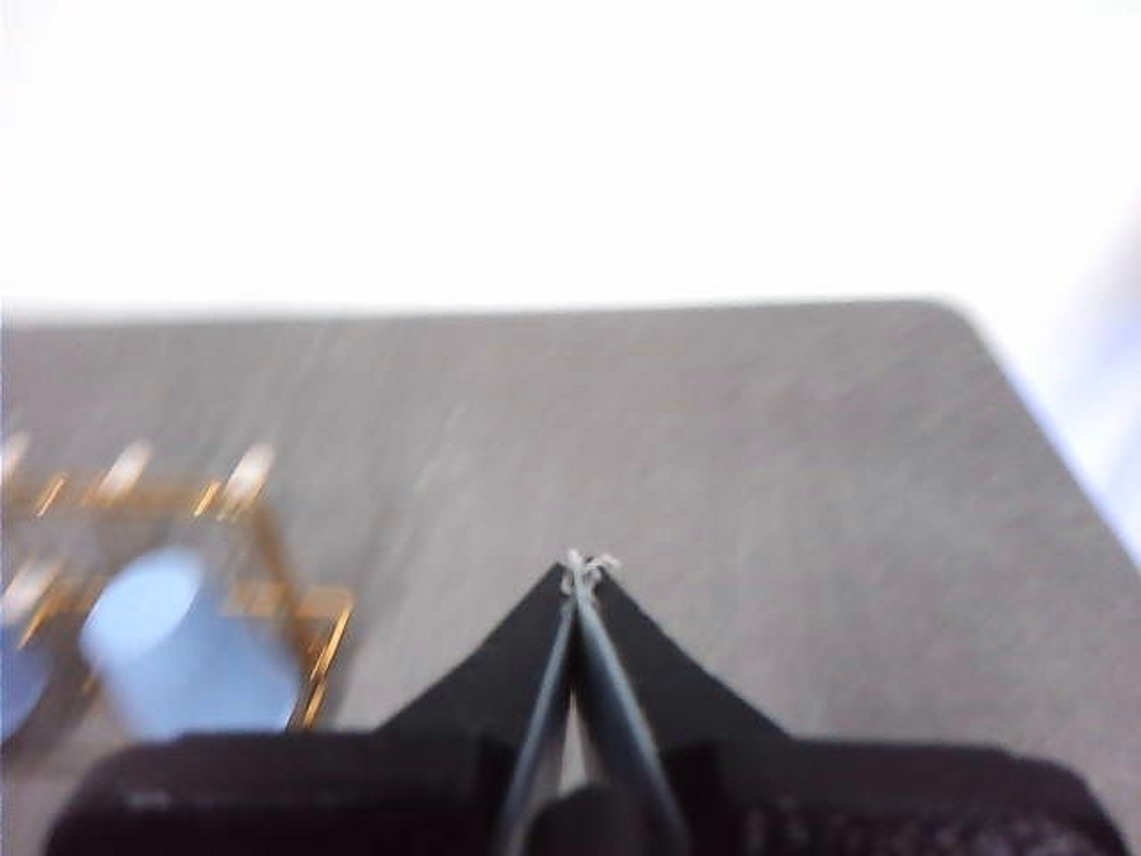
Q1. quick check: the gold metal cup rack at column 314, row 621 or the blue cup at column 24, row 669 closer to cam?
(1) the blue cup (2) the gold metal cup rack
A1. (1)

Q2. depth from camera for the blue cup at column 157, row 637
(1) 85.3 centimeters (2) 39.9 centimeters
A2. (2)

